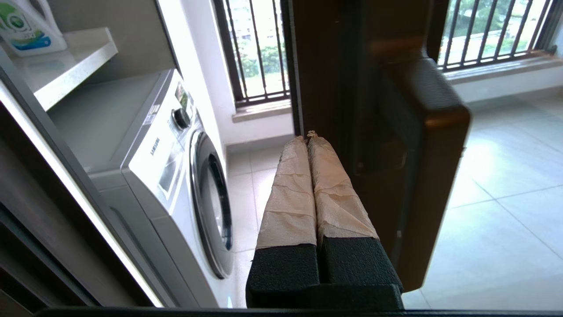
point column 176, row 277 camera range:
74.0 centimetres
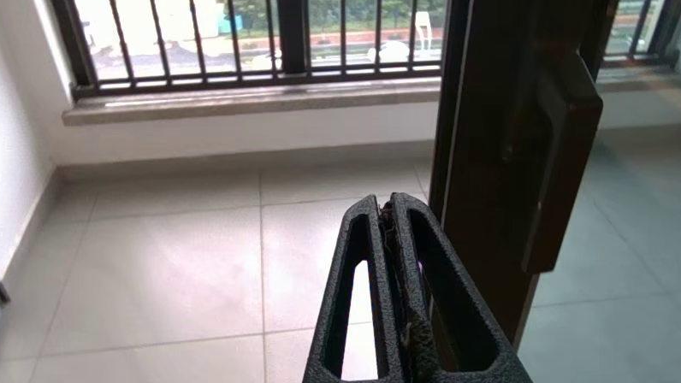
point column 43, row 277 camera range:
172.7 centimetres
